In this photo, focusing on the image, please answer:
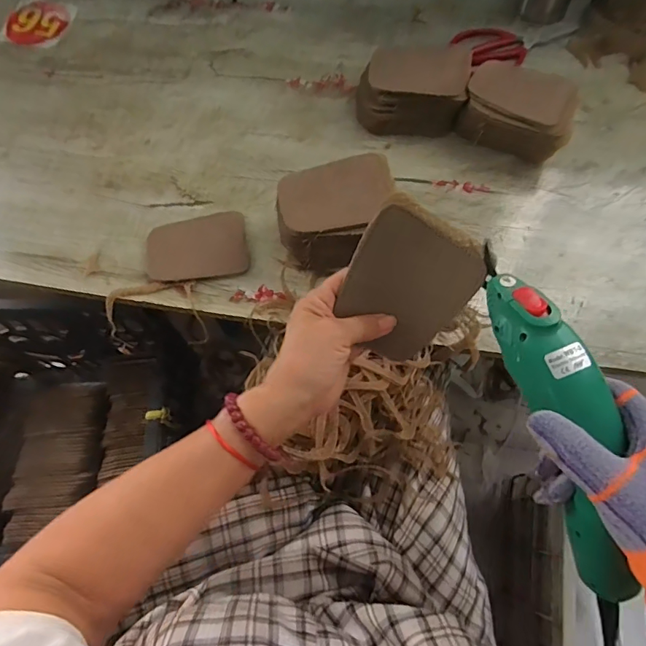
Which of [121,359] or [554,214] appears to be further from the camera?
[121,359]

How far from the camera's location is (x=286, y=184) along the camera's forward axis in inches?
18.86

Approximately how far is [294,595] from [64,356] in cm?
62.2

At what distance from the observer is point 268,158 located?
593mm

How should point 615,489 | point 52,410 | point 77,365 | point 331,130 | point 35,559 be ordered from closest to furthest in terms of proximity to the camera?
point 615,489
point 35,559
point 331,130
point 52,410
point 77,365

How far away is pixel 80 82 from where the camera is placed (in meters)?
0.66

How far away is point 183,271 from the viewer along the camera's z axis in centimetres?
51.1

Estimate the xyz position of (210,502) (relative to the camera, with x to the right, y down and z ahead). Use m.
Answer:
(-0.080, 0.127, 0.314)

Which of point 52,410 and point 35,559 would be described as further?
point 52,410

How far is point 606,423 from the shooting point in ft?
0.85

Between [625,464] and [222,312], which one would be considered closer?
[625,464]

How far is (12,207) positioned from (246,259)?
312 millimetres

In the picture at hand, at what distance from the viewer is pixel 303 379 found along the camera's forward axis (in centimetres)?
31.8

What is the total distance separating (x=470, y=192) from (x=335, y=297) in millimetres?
309

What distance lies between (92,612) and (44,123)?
0.62m

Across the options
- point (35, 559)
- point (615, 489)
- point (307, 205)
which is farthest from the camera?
point (307, 205)

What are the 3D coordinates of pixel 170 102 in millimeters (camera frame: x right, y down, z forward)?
(-217, -314, 634)

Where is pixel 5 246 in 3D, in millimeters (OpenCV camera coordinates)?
(-388, -93, 543)

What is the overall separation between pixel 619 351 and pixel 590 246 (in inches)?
5.08

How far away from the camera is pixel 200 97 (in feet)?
2.09

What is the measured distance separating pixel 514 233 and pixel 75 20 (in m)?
0.76

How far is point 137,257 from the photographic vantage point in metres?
0.53

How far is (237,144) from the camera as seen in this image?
1.979 feet
